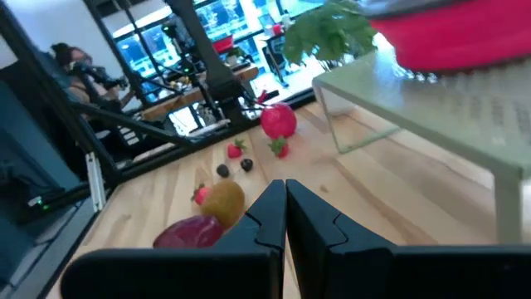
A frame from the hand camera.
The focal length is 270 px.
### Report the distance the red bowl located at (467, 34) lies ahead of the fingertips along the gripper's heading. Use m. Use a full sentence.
Ignoring sideways offset, the red bowl located at (467, 34) is ahead of the fingertips along the tool axis by 0.123 meters.

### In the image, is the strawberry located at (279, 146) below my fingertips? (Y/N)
N.

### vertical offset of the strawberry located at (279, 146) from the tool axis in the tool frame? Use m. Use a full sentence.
The up/down move of the end effector in its own frame that lines it up with the strawberry located at (279, 146) is 0.124 meters down.

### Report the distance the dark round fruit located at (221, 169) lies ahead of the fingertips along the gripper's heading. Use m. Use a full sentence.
Ignoring sideways offset, the dark round fruit located at (221, 169) is ahead of the fingertips along the tool axis by 0.389 meters.

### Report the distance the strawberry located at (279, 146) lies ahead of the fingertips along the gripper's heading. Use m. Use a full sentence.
Ignoring sideways offset, the strawberry located at (279, 146) is ahead of the fingertips along the tool axis by 0.386 meters.

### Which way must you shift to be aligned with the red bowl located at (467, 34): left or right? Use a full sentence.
With the gripper as reference, the red bowl located at (467, 34) sits to the right.

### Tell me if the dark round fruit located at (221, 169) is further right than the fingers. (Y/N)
N

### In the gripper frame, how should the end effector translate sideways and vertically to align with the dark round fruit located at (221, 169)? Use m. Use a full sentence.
The in-plane displacement from the gripper axis to the dark round fruit located at (221, 169) amounts to 0.094 meters left and 0.174 meters down.

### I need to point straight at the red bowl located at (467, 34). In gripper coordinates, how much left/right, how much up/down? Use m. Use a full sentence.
To center the red bowl located at (467, 34) on the tool axis, the gripper moves 0.143 meters right and 0.064 meters up.

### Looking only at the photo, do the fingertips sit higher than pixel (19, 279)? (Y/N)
Y.

